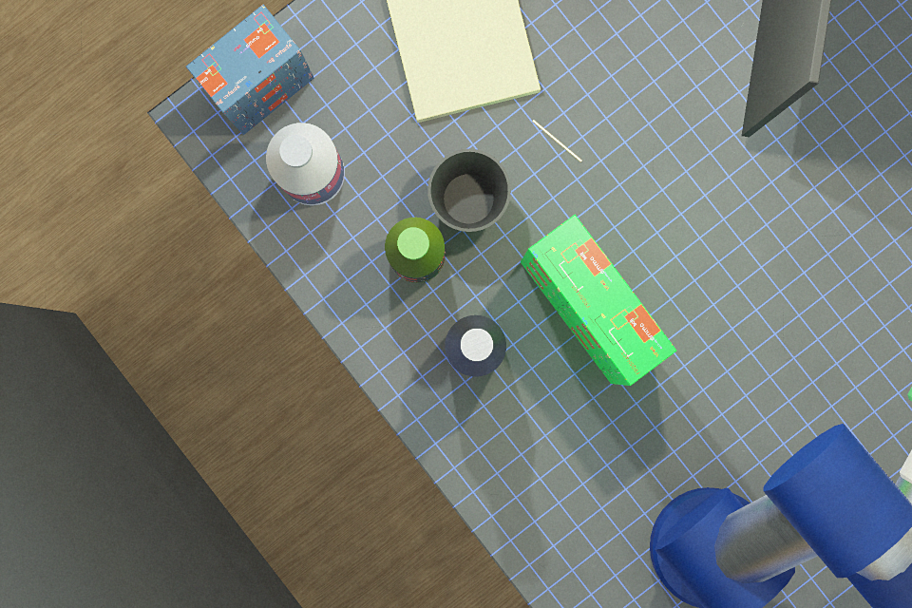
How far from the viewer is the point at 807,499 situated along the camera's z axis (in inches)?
62.12

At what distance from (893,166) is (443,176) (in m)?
0.477

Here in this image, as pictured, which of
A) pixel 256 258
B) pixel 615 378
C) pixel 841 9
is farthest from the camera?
pixel 256 258

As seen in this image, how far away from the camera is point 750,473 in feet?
6.203

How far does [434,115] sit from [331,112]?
0.366 ft

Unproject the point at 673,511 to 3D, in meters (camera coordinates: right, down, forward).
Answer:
(0.223, 0.213, 1.854)

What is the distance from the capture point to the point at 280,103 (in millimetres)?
1892

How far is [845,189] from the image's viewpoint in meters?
1.901

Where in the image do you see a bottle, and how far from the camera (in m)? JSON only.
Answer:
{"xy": [305, 163], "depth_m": 1.706}

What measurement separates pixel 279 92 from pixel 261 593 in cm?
93.2

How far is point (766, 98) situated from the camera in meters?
1.680

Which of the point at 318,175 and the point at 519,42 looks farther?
the point at 519,42

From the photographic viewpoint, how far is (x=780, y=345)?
1895mm

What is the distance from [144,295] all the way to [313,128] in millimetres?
1076

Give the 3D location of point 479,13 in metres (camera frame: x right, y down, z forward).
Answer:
(0.024, -0.303, 1.886)

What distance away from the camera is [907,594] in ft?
5.404

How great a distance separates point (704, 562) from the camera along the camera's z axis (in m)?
1.729

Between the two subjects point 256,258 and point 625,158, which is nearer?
point 625,158
